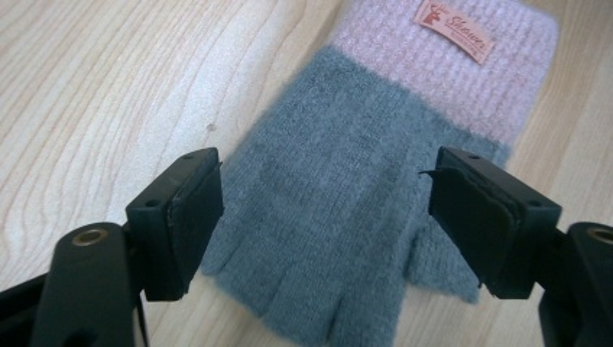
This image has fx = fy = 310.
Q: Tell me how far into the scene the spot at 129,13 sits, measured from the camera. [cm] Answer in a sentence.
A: It's 14.8 cm away.
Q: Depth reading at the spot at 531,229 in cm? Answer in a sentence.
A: Its depth is about 6.6 cm.
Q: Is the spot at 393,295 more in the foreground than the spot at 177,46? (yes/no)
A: Yes.
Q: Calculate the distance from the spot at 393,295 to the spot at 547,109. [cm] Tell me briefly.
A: Roughly 12.2 cm.
